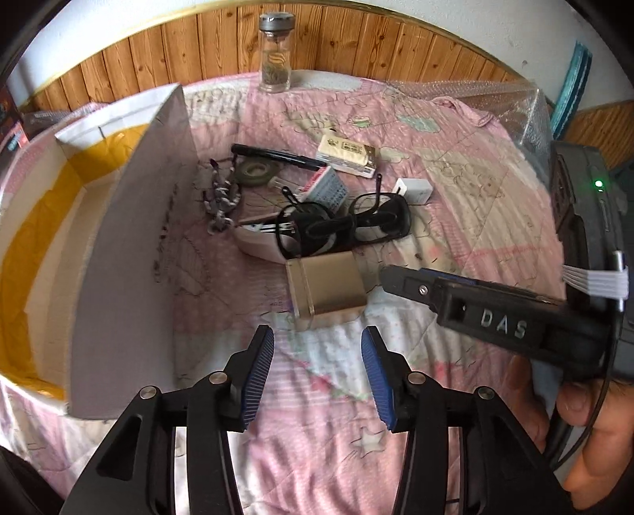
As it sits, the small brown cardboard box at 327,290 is 4.5 centimeters tall.
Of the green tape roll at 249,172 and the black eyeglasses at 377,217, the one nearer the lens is the black eyeglasses.
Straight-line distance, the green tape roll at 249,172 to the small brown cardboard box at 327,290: 19.8 centimeters.
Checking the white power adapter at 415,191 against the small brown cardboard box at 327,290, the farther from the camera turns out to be the white power adapter.
